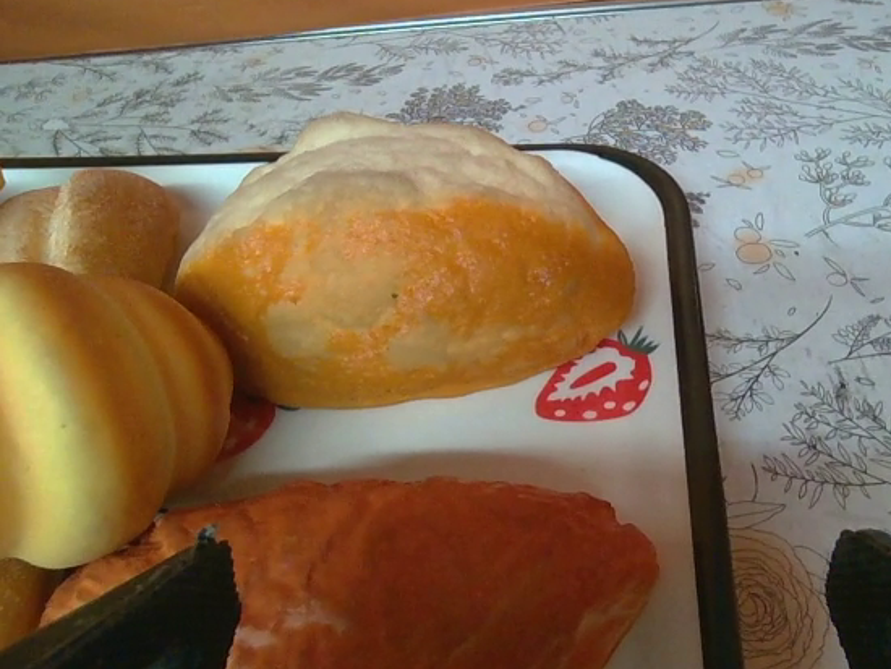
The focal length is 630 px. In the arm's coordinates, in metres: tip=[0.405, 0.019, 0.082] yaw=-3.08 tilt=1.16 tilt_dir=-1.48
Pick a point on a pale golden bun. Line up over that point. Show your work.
Pale golden bun: at (394, 263)
Where the gripper would land: (546, 640)
Error right in the image ≈ -0.037 m
Error up in the image ≈ 0.089 m
Image right, in the arm's axes = (cos(yaw), sin(yaw)) = (cos(-3.08), sin(-3.08)) = (-0.998, -0.062)
Image up, in the arm's axes = (-sin(yaw), cos(yaw)) = (0.062, -0.998)
Move = error right × image right + error up × image up = -0.037 × (-0.998, -0.062) + 0.089 × (0.062, -0.998) = (0.042, -0.087) m
New position = tip + move = (0.405, 0.019) + (0.042, -0.087) = (0.447, -0.068) m
Distance to move = √(0.042² + (-0.087)²) = 0.097 m
Lined up already (within 0.02 m)? 0.097 ≥ 0.02, so no
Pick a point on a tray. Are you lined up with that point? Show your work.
Tray: at (639, 452)
Where the gripper would land: (546, 640)
Error right in the image ≈ 0.027 m
Error up in the image ≈ 0.058 m
Image right, in the arm's axes = (cos(yaw), sin(yaw)) = (cos(-3.08), sin(-3.08)) = (-0.998, -0.062)
Image up, in the arm's axes = (-sin(yaw), cos(yaw)) = (0.062, -0.998)
Move = error right × image right + error up × image up = 0.027 × (-0.998, -0.062) + 0.058 × (0.062, -0.998) = (-0.023, -0.060) m
New position = tip + move = (0.405, 0.019) + (-0.023, -0.060) = (0.382, -0.041) m
Distance to move = √((-0.023)² + (-0.060)²) = 0.064 m
Lined up (within 0.02 m)? 0.064 ≥ 0.02, so no
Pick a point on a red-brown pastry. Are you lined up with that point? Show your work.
Red-brown pastry: at (438, 609)
Where the gripper would land: (546, 640)
Error right in the image ≈ -0.021 m
Error up in the image ≈ 0.003 m
Image right, in the arm's axes = (cos(yaw), sin(yaw)) = (cos(-3.08), sin(-3.08)) = (-0.998, -0.062)
Image up, in the arm's axes = (-sin(yaw), cos(yaw)) = (0.062, -0.998)
Move = error right × image right + error up × image up = -0.021 × (-0.998, -0.062) + 0.003 × (0.062, -0.998) = (0.021, -0.002) m
New position = tip + move = (0.405, 0.019) + (0.021, -0.002) = (0.426, 0.017) m
Distance to move = √(0.021² + (-0.002)²) = 0.021 m
Lined up (within 0.02 m)? 0.021 ≥ 0.02, so no
